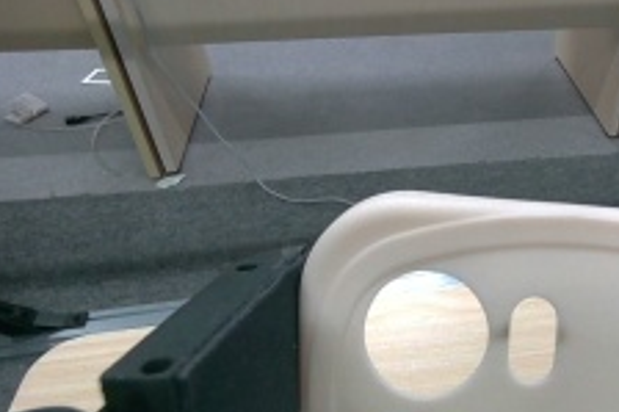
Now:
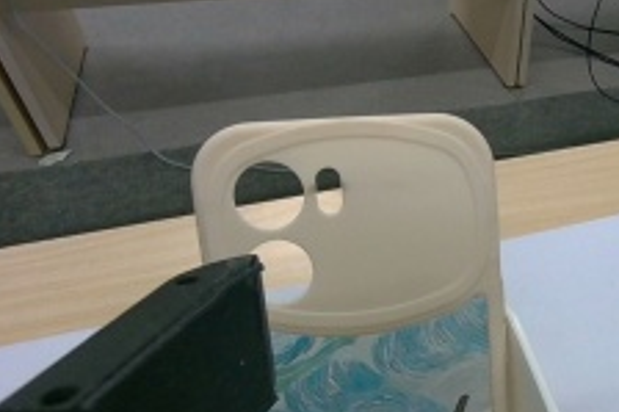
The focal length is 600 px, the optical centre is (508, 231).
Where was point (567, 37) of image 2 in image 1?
out of view
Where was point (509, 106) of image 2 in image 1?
[611, 157]
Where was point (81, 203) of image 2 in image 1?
[188, 227]
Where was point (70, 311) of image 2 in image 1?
out of view
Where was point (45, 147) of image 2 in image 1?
[163, 171]
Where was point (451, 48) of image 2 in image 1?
[554, 93]
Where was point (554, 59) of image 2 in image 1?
out of view
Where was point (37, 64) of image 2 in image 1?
[165, 93]
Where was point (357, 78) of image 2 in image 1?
[458, 119]
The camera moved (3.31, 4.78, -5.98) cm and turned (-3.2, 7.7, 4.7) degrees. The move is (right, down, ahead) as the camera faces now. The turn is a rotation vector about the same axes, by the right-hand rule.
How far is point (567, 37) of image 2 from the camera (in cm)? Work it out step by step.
In image 1: out of view, so can't triangulate
Depth: about 205.2 cm
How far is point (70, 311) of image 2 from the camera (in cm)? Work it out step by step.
In image 1: out of view, so can't triangulate
Depth: about 30.9 cm
